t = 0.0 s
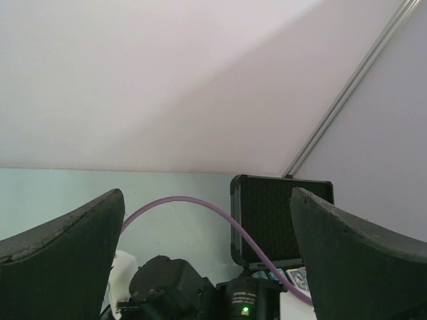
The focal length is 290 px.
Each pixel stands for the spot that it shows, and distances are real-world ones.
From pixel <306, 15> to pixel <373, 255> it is 75 cm.
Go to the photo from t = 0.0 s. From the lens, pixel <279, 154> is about 105 cm away.
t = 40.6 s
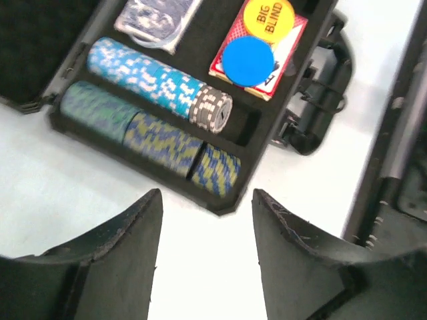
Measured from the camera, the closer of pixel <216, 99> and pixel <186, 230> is pixel <216, 99>.
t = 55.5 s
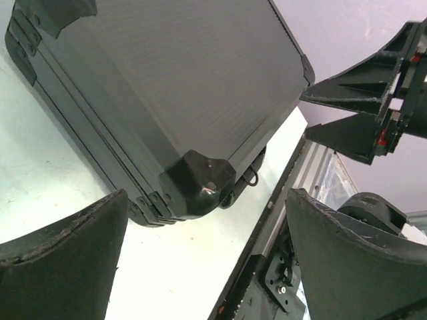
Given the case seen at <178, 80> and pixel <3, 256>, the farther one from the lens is the case seen at <178, 80>.
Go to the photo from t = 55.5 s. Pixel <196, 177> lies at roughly 21 cm from the camera.
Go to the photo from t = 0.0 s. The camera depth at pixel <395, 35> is 84 cm.
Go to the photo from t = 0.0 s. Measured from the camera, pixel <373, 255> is 7 cm away.
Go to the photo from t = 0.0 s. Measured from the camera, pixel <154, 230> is 69 cm away.
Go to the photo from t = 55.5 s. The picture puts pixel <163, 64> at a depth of 23 cm.
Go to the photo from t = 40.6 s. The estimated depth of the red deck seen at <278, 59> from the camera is 28 cm.
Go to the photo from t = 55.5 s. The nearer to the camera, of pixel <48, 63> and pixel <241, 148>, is pixel <48, 63>.
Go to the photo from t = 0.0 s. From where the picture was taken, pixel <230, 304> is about 31 cm away.
